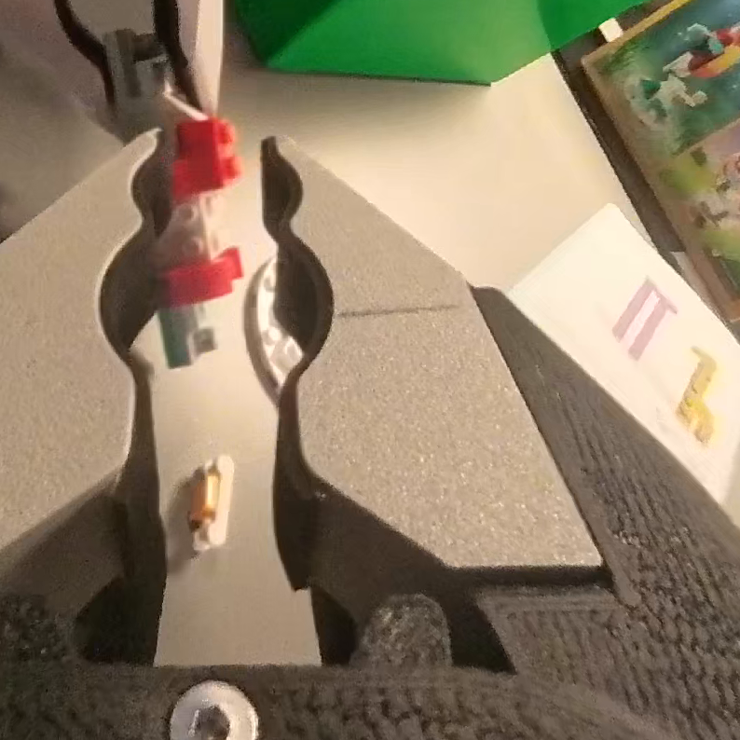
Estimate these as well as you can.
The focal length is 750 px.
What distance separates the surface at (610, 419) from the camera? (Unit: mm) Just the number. 86
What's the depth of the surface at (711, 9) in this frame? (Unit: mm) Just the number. 473
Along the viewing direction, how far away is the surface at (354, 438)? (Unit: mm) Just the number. 80
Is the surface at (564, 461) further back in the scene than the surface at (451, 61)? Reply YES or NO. NO.
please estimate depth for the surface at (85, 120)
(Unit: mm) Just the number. 196
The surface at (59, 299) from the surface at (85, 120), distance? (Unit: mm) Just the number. 132
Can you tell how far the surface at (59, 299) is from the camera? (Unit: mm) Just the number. 88
